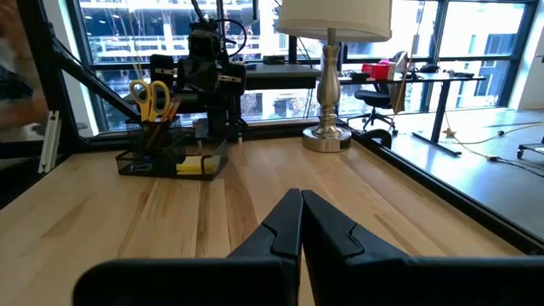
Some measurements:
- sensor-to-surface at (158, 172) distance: 55.1 cm
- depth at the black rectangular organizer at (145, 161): 56.0 cm
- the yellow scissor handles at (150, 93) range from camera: 54.5 cm
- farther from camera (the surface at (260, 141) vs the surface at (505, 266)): the surface at (260, 141)
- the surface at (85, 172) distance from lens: 57.3 cm
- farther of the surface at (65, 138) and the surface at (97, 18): the surface at (97, 18)
